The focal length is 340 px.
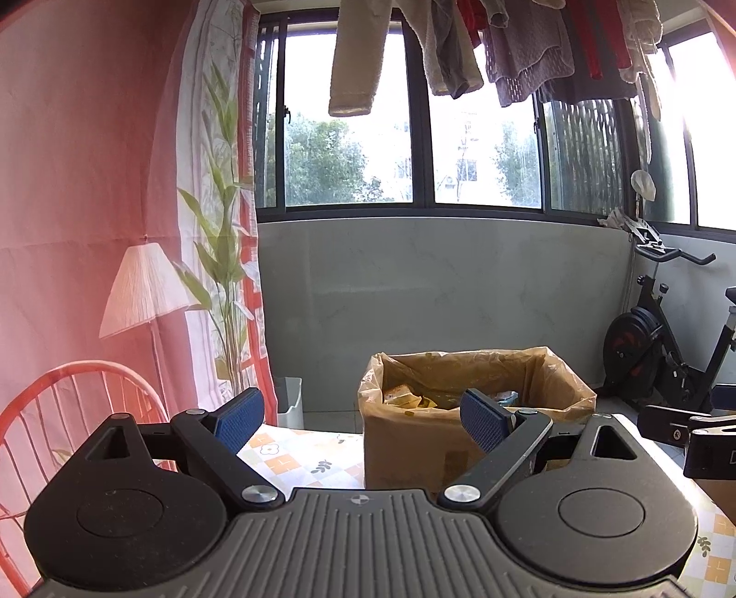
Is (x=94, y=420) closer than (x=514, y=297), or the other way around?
(x=94, y=420)

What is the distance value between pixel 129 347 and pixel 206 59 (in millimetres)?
616

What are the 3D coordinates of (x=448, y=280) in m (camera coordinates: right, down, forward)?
(0.434, -0.159, 1.656)

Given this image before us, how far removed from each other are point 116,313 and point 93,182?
0.601ft

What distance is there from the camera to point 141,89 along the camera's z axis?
376mm

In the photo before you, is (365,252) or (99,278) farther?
(365,252)

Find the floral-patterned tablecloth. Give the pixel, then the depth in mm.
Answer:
(294, 456), 640 mm

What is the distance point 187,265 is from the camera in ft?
1.92

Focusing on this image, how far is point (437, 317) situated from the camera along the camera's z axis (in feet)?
5.57

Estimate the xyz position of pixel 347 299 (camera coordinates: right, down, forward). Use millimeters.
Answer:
(-60, -64, 1659)

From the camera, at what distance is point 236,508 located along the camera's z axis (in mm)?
60

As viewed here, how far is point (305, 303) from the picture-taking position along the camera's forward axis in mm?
1656

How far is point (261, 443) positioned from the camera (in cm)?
68.2

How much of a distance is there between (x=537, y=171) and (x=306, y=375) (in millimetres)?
1732

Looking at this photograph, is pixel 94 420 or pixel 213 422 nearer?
pixel 213 422

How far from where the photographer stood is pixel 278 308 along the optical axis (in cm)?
165.7

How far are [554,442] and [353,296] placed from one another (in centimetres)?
158.0

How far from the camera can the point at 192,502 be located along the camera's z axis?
0.06 metres
